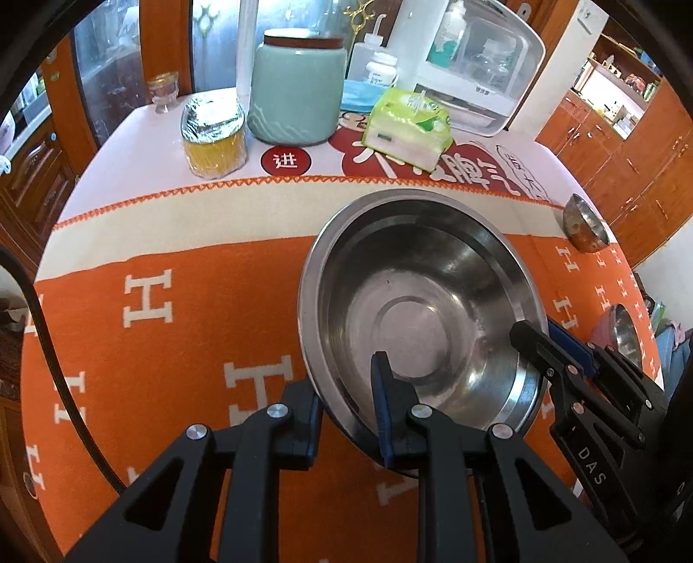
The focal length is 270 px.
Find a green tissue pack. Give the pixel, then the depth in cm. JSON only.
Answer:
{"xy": [407, 130], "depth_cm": 26.1}

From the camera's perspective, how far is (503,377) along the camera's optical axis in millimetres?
140

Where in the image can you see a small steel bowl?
(585, 225)

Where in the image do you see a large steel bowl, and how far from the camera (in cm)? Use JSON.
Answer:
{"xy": [416, 312], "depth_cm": 16.8}

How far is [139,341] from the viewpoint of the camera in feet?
0.49

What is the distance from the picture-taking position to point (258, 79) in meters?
0.20

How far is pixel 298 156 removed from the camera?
0.27 meters

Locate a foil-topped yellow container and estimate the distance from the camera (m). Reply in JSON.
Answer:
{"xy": [215, 139], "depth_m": 0.195}

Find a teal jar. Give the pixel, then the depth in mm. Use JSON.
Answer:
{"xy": [299, 87], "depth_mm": 206}

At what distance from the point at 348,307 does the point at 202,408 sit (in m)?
0.11

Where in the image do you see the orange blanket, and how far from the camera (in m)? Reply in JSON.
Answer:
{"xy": [173, 329], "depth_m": 0.159}

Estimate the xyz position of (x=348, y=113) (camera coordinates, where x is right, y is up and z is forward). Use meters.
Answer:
(0.005, 0.278, 0.342)

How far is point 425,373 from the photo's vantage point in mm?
154

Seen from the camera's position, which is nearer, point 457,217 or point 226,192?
point 457,217

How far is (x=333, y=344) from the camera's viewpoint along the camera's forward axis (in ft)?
0.42

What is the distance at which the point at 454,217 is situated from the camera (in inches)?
5.97

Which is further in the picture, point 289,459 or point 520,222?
point 520,222

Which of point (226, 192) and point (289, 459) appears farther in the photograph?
point (226, 192)

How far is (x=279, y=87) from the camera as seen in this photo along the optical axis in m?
0.20

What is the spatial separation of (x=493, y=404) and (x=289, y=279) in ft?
0.54

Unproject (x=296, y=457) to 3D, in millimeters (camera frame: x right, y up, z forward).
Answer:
(-14, -46, 65)

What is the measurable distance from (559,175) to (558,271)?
17.70 inches

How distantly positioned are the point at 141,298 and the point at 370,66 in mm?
438
